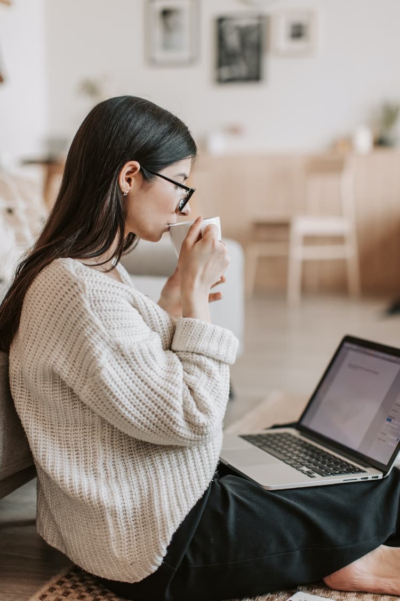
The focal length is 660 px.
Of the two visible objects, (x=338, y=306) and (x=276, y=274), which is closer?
(x=338, y=306)

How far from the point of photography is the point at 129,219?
3.38 feet

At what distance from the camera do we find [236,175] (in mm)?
5078

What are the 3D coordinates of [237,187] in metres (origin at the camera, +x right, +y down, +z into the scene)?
(0.29, -0.88, 5.09)

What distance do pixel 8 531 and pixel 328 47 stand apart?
14.7 ft

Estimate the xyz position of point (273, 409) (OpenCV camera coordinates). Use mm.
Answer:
(243, 360, 2178)

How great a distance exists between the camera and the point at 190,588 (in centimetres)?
99

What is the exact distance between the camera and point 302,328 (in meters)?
3.53

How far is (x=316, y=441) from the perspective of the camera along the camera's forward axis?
52.7 inches

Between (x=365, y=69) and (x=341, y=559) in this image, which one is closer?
(x=341, y=559)

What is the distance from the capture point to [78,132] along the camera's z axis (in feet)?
3.32

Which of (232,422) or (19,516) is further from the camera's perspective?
(232,422)

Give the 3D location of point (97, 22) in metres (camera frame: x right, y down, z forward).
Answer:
(-0.83, -2.23, 5.30)

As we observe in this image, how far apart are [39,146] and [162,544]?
16.0ft

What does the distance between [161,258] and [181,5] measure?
3.72m

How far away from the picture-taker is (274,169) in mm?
5008

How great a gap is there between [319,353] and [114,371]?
7.12ft

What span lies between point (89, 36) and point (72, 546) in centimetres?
505

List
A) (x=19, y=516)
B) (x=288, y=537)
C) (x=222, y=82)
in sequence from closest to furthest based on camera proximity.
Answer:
1. (x=288, y=537)
2. (x=19, y=516)
3. (x=222, y=82)

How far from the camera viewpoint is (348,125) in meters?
4.98

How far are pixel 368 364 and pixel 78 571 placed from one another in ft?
2.21

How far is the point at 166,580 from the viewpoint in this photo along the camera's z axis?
3.19ft

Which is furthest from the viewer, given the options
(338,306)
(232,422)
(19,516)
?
(338,306)
